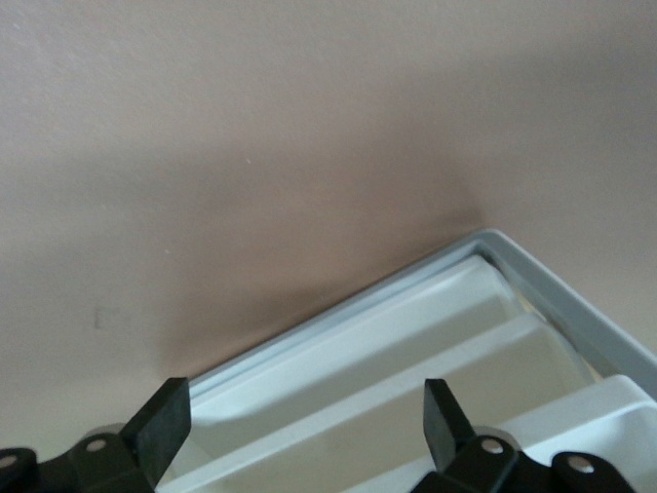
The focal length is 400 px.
Does the spot at pixel (139,353) or the spot at pixel (570,412) sit farther from the camera?
1) the spot at pixel (139,353) 2) the spot at pixel (570,412)

1

Work out whether the spot at pixel (602,218) or the spot at pixel (261,33) is the more distant one.
1) the spot at pixel (602,218) 2) the spot at pixel (261,33)

1

From where this photo was taken, how far away is the spot at pixel (562,433)?
1) 147 millimeters 2) 82 millimeters 3) 46 millimeters

1

How far away from the viewer does the spot at pixel (147,31) sit?
1) 357 millimeters 2) 629 millimeters 3) 1108 millimeters 4) 202 millimeters

4

What is the depth value of the spot at pixel (98,211)?
1) 459 millimeters 2) 869 millimeters 3) 242 millimeters 4) 1647 millimeters

3

